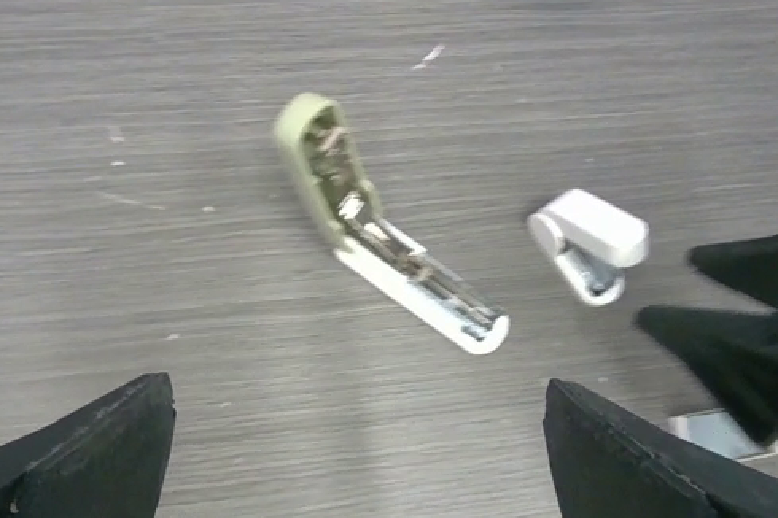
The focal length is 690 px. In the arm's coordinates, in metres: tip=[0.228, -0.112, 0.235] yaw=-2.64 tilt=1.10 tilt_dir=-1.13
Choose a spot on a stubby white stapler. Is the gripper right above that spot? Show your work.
Stubby white stapler: pixel (591, 235)
Going straight down, the gripper lands at: (308, 433)
Offset right in the image ≈ 0.140 m
Offset up in the image ≈ 0.098 m
Image right, in the arm's axes = (cos(yaw), sin(yaw)) = (cos(-2.64), sin(-2.64)) = (-0.877, -0.481)
Image up, in the arm's axes = (-sin(yaw), cos(yaw)) = (0.481, -0.877)
Move = offset right * image right + offset up * image up = 0.140 * (-0.877, -0.481) + 0.098 * (0.481, -0.877) = (-0.076, -0.153) m
New position = tip + move = (0.228, -0.112) + (-0.076, -0.153) = (0.152, -0.265) m
Length of the move = sqrt((-0.076)^2 + (-0.153)^2) = 0.171 m
Lined up (within 0.02 m)? 0.171 >= 0.02, so no
